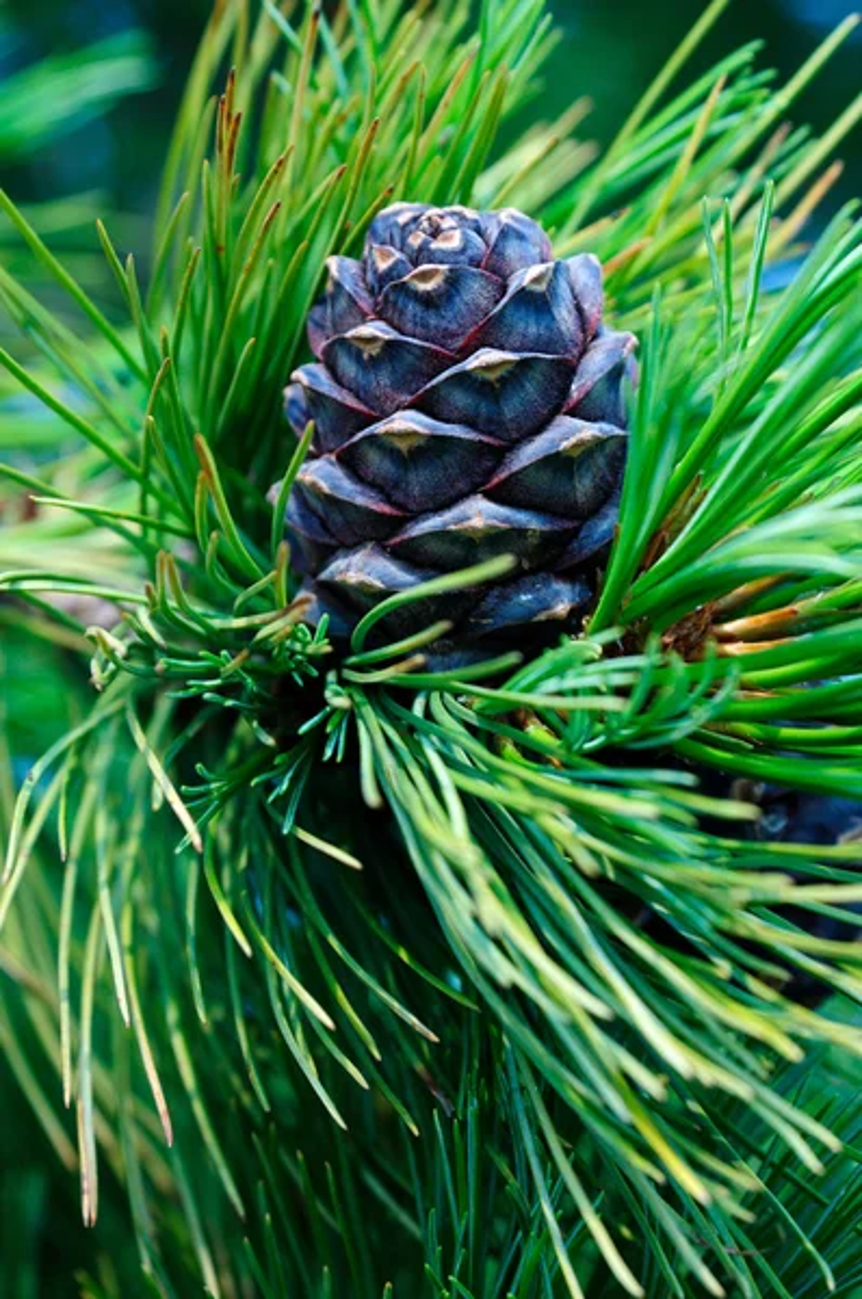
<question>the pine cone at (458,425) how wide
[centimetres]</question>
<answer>About 5.0 cm across.</answer>
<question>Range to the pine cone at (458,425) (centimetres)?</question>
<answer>Estimated at 30.2 cm.</answer>
